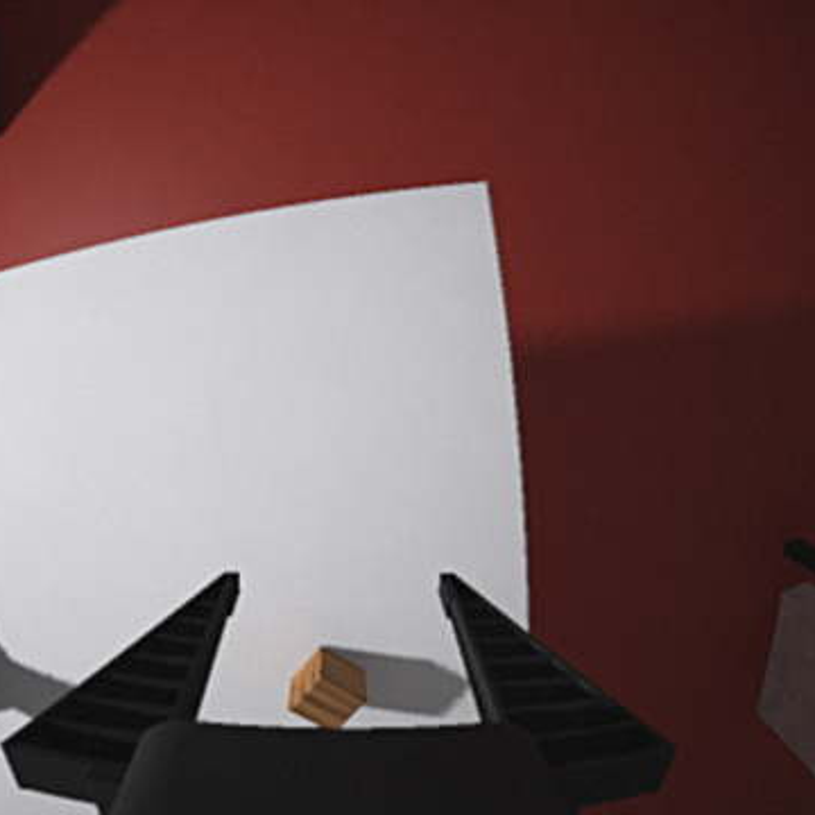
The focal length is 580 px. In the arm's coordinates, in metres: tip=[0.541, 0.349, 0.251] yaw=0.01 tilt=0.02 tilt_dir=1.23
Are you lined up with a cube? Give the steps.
Cube: at (327, 689)
Spot straight below the gripper: (338, 455)
Offset right in the picture ≈ -0.006 m
Offset up in the picture ≈ -0.133 m
Picture right, in the arm's axes = (cos(yaw), sin(yaw)) = (cos(0.01), sin(0.01)) = (1.000, 0.010)
Picture up, in the arm's axes = (-sin(yaw), cos(yaw)) = (-0.010, 1.000)
Move = offset right × picture right + offset up × picture up = -0.006 × (1.000, 0.010) + (-0.133) × (-0.010, 1.000) = (-0.005, -0.133) m
Target = tip + move = (0.541, 0.349) + (-0.005, -0.133) = (0.536, 0.216) m
Length of the move = √((-0.005)² + (-0.133)²) = 0.133 m
Lined up (within 0.02 m)? 0.133 ≥ 0.02, so no
